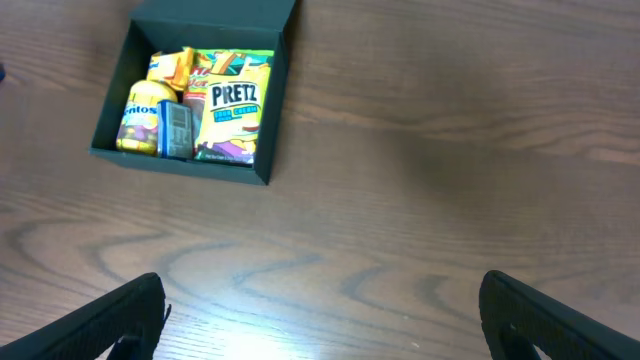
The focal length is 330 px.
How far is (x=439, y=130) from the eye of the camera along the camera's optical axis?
1.469ft

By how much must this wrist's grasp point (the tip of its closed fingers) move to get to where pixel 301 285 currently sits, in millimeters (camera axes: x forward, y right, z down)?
(308, -19, 98)

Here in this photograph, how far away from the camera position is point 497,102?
1.496 feet

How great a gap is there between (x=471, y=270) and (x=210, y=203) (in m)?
0.345

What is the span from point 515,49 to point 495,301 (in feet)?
1.690

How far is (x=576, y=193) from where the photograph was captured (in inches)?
16.66

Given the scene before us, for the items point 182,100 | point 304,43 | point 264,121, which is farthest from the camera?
point 304,43

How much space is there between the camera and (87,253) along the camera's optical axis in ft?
1.371

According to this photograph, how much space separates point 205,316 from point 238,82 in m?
0.292

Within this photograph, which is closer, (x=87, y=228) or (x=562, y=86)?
(x=87, y=228)

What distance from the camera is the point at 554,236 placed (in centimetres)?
41.1

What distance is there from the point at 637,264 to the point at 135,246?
25.02 inches

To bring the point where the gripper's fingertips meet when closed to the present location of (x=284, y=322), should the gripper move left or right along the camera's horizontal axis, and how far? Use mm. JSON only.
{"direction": "left", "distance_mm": 39}

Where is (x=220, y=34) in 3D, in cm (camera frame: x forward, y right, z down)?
(41.5, -12.4, -18.5)

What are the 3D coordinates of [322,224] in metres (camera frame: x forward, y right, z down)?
(0.421, 0.007, 0.059)

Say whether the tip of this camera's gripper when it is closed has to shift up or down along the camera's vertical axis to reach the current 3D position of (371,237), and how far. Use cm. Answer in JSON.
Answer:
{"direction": "down", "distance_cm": 4.1}

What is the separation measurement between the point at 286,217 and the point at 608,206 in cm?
42.0

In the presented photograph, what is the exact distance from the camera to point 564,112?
451 mm

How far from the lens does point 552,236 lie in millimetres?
411

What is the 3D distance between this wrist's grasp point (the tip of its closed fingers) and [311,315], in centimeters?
32.8

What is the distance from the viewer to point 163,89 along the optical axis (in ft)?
1.362

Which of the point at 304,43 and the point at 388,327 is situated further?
the point at 304,43

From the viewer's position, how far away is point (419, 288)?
0.399 m

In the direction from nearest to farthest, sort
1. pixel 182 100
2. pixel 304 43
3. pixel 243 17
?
pixel 243 17
pixel 182 100
pixel 304 43

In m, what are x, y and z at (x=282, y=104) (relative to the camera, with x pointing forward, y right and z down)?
(0.461, -0.049, -0.105)

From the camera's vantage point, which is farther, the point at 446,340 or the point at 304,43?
the point at 304,43

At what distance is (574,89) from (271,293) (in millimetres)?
506
